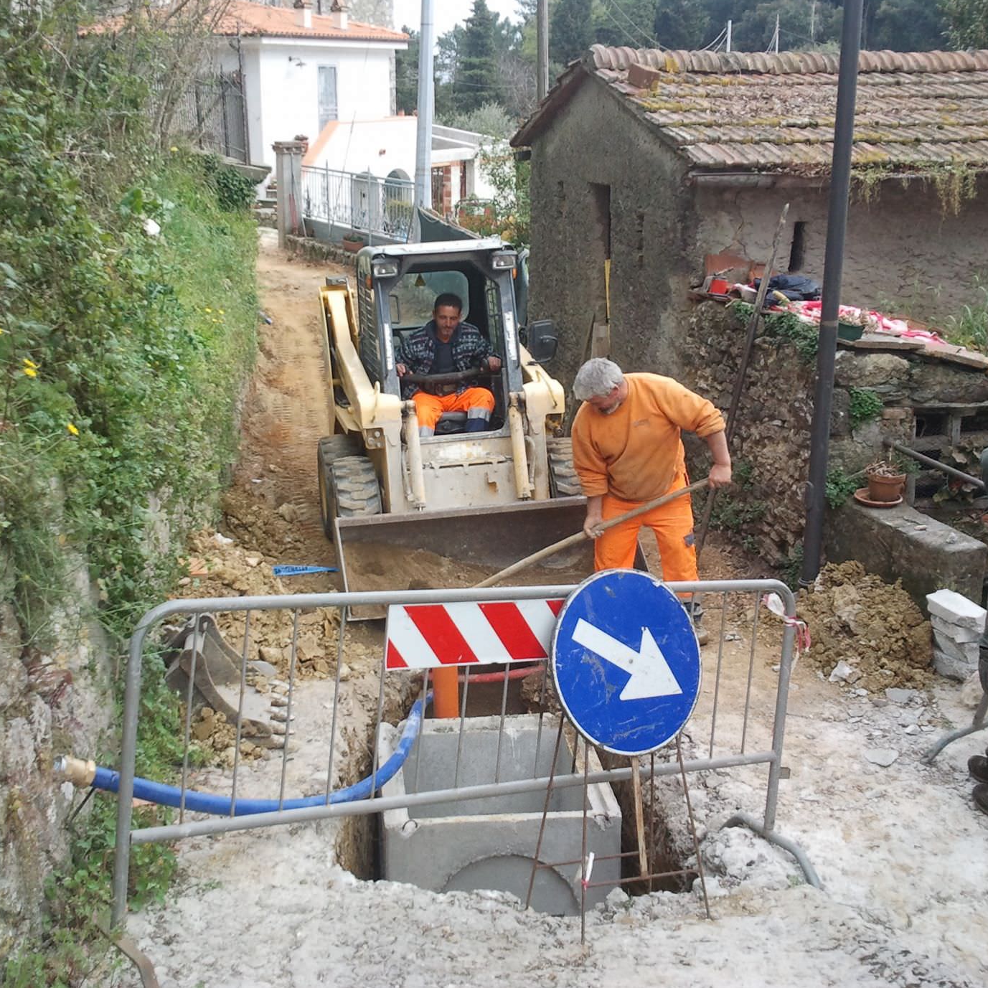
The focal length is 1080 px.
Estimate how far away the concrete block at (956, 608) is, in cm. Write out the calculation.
Endpoints: (926, 597), (984, 619)
True size ≈ 34.6 cm
Apparent size = √((984 − 926)² + (619 − 597)²) = 62 px
Depth = focal length × true size ÷ apparent size = 1080 × 34.6 ÷ 62 = 602.7 cm
